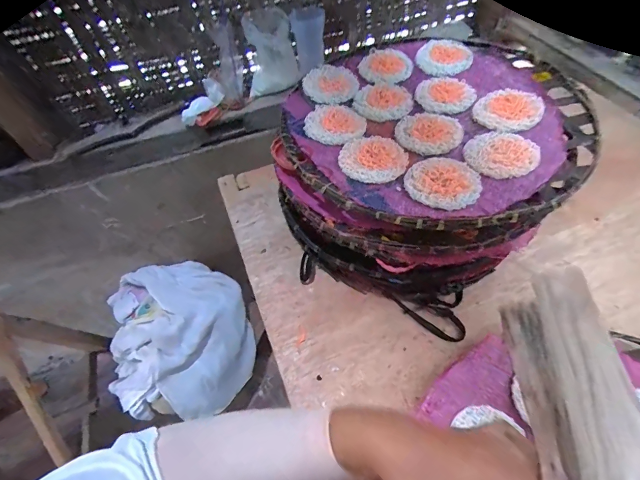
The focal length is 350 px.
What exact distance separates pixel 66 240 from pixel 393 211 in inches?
41.28

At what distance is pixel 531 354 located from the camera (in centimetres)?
19.3

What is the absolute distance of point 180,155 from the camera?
909 mm

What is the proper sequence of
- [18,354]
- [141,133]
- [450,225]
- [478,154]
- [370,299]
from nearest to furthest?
[450,225] → [478,154] → [370,299] → [141,133] → [18,354]

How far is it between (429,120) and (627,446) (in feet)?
1.28

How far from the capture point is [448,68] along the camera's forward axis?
51.9 centimetres

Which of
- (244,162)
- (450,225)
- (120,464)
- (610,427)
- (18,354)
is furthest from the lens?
(18,354)

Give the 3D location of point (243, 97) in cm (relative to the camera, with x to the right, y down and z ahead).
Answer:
(-20.0, -37.3, 92.5)

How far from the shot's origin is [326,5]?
85.2cm

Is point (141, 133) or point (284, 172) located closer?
point (284, 172)

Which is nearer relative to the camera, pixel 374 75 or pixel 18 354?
pixel 374 75

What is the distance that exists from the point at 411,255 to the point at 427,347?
0.390 ft

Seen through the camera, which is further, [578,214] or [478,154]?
[578,214]

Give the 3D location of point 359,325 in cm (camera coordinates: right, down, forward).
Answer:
(5.0, 10.8, 44.6)

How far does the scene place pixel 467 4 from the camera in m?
0.97

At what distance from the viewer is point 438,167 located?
401 mm

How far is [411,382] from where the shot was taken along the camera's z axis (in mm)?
402

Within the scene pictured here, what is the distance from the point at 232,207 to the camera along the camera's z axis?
57.1cm

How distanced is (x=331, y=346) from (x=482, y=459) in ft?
0.77

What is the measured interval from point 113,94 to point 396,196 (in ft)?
2.82

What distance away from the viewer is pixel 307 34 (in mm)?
875

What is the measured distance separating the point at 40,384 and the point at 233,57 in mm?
1419

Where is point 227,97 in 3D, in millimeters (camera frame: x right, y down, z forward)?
(-237, -364, 906)
